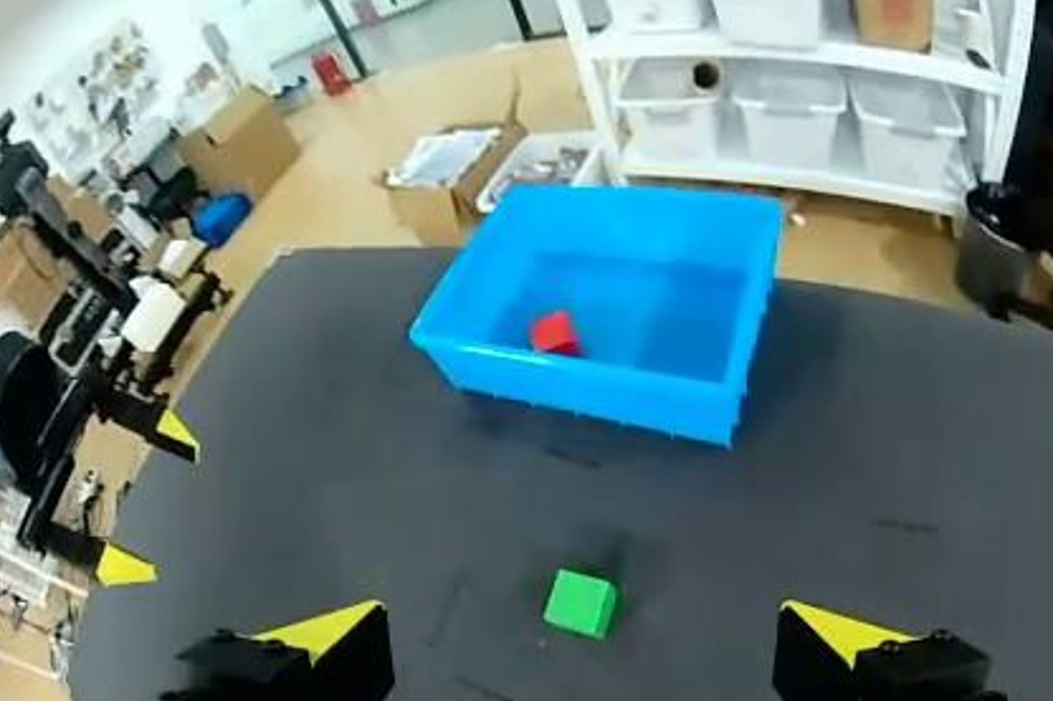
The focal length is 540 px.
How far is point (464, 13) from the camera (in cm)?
265.0
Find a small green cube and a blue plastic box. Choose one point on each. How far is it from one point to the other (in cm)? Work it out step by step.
Small green cube: pixel (580, 603), depth ≈ 27.5 cm
Blue plastic box: pixel (661, 274), depth ≈ 41.5 cm
Gap across the image ≈ 22.3 cm
Depth gap = 41.5 − 27.5 = 14.0 cm
Total distance = √(gap across the image² + depth gap²) = √(22.3² + 14.0²) = 26.3 cm
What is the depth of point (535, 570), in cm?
32.0
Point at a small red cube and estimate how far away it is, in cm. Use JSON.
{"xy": [553, 337], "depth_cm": 36.9}
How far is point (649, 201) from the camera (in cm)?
37.4
